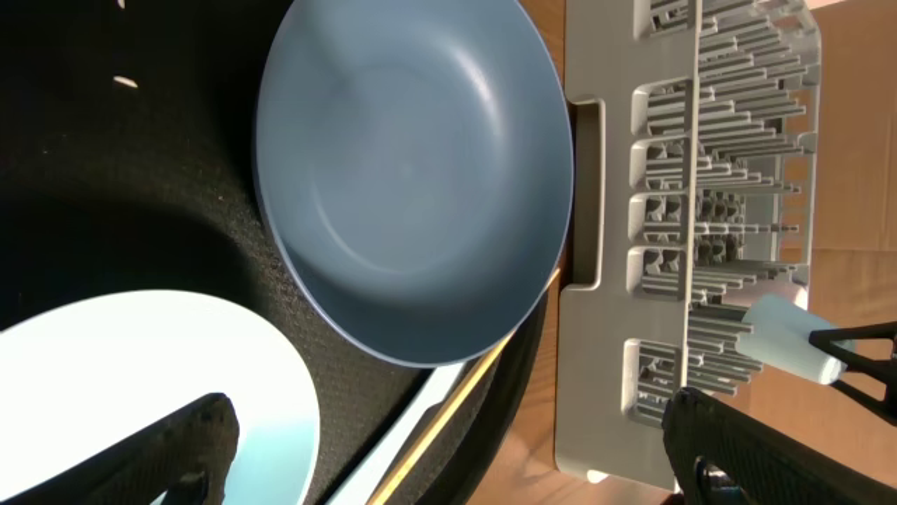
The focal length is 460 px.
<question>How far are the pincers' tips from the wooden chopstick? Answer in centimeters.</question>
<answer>19.0</answer>
